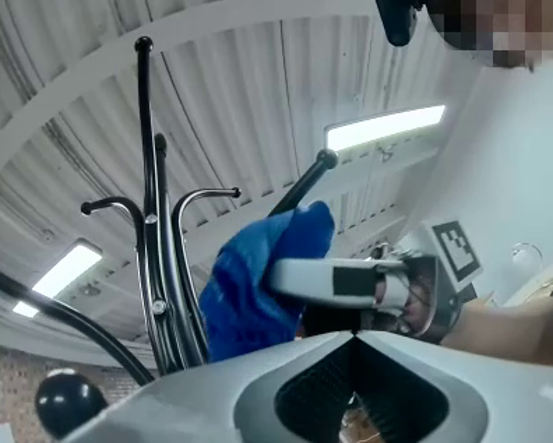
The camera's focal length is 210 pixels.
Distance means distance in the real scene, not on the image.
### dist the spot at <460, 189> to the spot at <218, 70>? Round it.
Looks like 3.2 m.

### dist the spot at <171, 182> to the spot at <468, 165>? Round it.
Looks like 3.4 m.

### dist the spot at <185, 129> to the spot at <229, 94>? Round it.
Looks like 0.4 m.

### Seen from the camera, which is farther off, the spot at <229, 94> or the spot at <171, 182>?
Farther: the spot at <171, 182>

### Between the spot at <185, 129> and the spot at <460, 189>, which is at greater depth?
The spot at <460, 189> is farther.

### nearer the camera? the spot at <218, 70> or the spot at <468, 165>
The spot at <218, 70> is closer.

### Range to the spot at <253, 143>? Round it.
Somewhere near 1.9 m.

